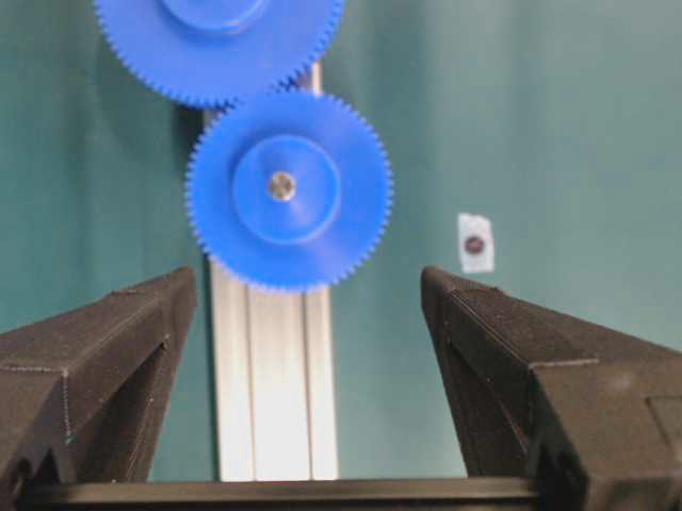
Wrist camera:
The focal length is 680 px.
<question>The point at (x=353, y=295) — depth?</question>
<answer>Close to 15.2 in.</answer>
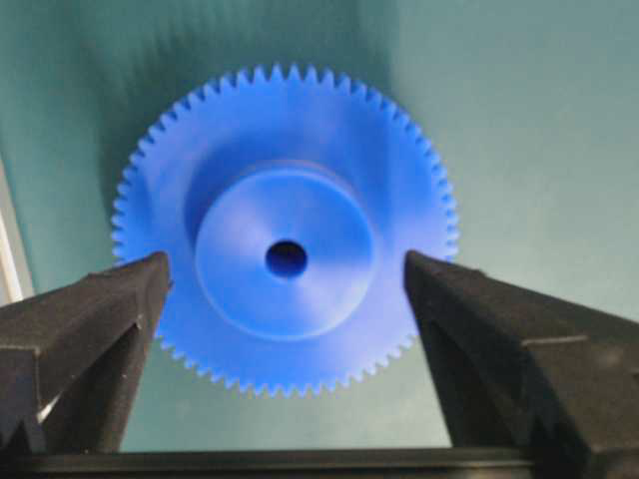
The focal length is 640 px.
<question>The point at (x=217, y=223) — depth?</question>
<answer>Close to 7.0 in.</answer>
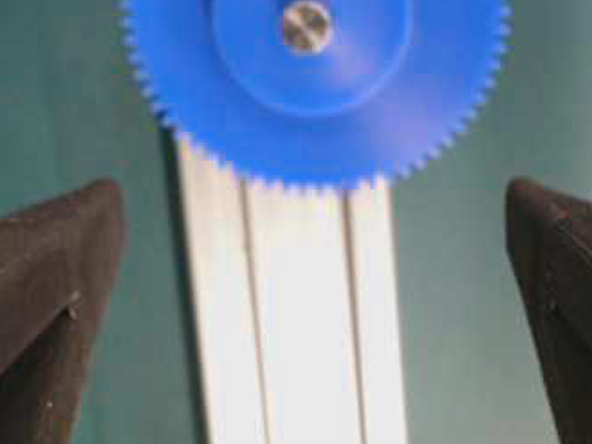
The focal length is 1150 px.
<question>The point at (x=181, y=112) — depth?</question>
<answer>Close to 12.2 in.</answer>
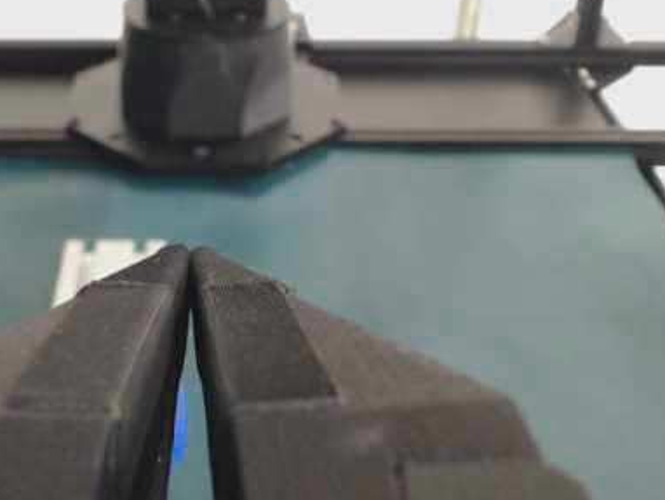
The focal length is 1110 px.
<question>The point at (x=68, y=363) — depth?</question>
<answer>Close to 4.2 in.</answer>
